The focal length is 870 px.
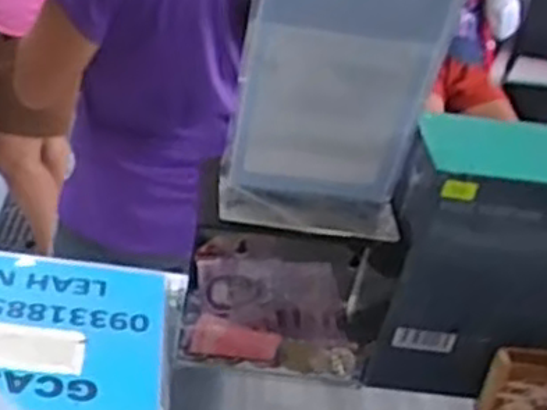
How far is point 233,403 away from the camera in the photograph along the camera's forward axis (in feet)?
6.703

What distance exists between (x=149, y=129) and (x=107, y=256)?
248mm

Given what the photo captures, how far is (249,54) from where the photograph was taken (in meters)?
0.569

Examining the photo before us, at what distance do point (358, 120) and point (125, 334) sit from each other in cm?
24.8

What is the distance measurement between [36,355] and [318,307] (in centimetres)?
22.3

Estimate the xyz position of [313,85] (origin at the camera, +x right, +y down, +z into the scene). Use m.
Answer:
(0.025, -0.077, 0.588)

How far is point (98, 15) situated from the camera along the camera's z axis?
108.1 centimetres

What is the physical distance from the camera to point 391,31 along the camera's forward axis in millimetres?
563

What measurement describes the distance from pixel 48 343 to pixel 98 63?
1.919ft

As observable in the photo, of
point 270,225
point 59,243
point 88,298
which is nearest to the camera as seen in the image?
point 270,225

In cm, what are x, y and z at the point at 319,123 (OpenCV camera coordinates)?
(3.0, -5.5, 60.5)

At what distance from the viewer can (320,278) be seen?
67.8cm

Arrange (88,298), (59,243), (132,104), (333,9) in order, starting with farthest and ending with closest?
(59,243) > (132,104) > (88,298) > (333,9)

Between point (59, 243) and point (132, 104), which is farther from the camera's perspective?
point (59, 243)

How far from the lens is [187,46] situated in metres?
1.121

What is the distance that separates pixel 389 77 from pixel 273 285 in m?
0.190

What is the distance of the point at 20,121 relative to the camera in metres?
1.986

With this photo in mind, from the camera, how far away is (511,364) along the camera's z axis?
63.5cm

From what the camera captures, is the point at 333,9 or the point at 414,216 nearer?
the point at 333,9

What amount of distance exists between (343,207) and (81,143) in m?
0.729

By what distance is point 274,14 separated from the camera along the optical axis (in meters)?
0.546

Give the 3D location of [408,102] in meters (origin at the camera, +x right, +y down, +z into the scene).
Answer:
(0.087, -0.066, 0.595)

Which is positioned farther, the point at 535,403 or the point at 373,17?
the point at 535,403
